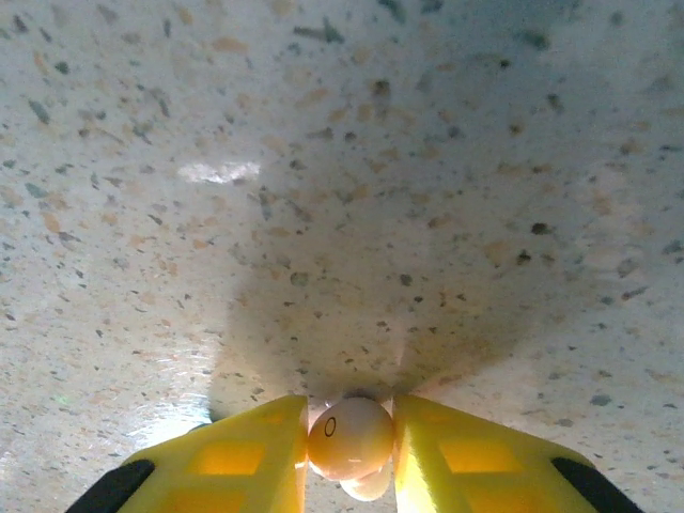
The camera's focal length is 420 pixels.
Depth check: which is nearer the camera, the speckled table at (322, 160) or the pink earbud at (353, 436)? The speckled table
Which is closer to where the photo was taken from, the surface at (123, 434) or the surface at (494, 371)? The surface at (494, 371)
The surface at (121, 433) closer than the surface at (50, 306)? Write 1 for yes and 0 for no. 0
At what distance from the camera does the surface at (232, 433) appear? Around 72 millimetres
